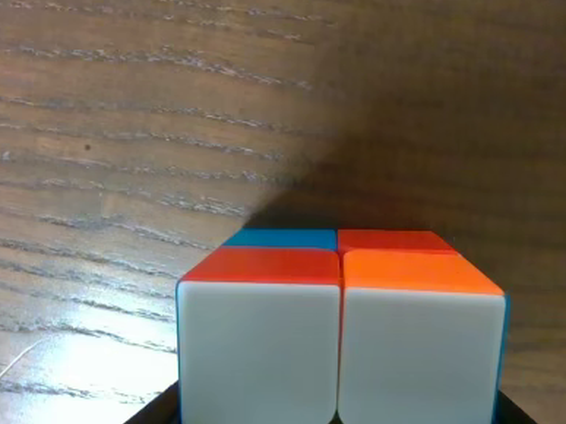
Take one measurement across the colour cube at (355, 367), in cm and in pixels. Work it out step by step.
Physical size: about 4.9 cm
Edges: (180, 367), (499, 367)
Size in the image = 499 - 180 = 319 px
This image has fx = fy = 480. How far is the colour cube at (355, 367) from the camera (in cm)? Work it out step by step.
Distance = focal length * physical size / size in the image = 480 * 4.9 / 319 = 7.4 cm
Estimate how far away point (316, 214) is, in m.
0.119
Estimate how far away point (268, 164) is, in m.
0.117
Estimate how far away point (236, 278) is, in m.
0.072
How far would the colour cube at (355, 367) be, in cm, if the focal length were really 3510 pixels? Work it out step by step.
Distance = focal length * physical size / size in the image = 3510 * 4.9 / 319 = 53.9 cm
